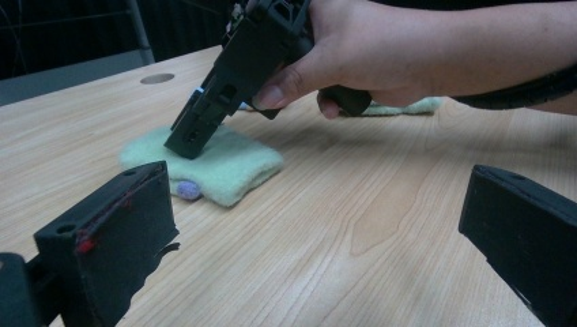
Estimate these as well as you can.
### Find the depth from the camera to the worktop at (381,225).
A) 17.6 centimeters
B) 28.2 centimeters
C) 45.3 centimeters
A

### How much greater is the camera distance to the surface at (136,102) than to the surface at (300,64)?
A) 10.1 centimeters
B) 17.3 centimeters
B

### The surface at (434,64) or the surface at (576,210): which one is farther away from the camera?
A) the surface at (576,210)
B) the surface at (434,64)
B

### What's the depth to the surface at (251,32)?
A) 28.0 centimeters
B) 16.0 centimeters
B

